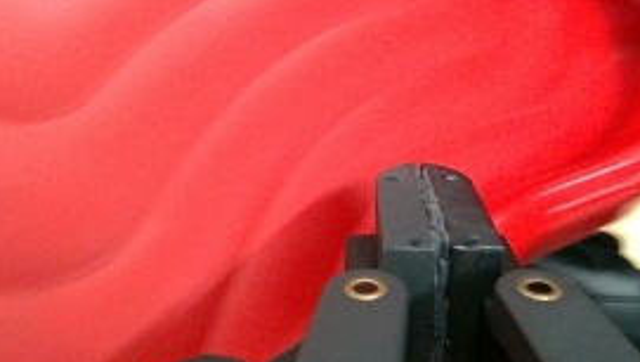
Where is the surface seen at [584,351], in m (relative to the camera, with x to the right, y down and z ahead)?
(0.032, 0.020, 0.058)

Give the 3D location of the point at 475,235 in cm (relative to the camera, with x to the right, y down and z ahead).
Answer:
(2.6, 0.9, 8.3)

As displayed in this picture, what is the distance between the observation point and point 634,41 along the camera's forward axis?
169mm

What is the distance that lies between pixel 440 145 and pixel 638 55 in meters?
0.079

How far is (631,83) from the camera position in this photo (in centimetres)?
16.4

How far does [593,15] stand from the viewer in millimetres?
176

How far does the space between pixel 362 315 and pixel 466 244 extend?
0.074 ft

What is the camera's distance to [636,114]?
0.155 meters

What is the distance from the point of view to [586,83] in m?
0.167

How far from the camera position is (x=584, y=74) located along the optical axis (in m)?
0.169

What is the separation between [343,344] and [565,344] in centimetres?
2.7

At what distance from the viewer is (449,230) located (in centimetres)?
8.5

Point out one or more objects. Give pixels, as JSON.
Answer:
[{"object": "red lid", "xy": [161, 95]}]

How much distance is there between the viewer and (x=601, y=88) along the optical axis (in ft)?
0.543
